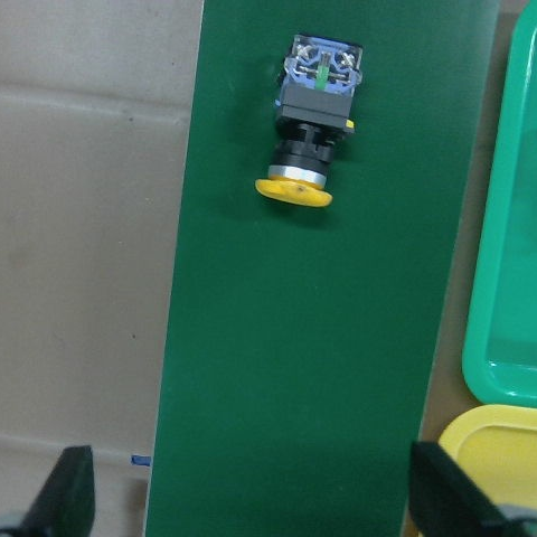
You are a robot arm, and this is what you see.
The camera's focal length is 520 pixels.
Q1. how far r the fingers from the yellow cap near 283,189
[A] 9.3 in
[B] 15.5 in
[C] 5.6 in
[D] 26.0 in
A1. [C] 5.6 in

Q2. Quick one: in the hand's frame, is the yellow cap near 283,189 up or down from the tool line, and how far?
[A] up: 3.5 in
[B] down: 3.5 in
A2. [A] up: 3.5 in

